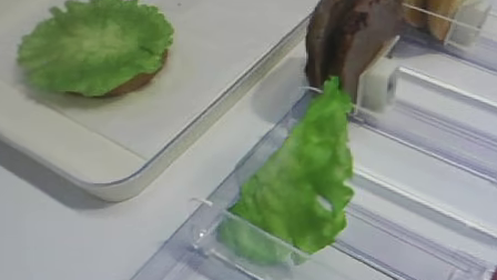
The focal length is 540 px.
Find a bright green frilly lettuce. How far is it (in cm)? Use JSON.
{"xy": [95, 43], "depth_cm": 42.6}
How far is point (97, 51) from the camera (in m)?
0.419
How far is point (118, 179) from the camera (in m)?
0.369
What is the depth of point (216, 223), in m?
0.348
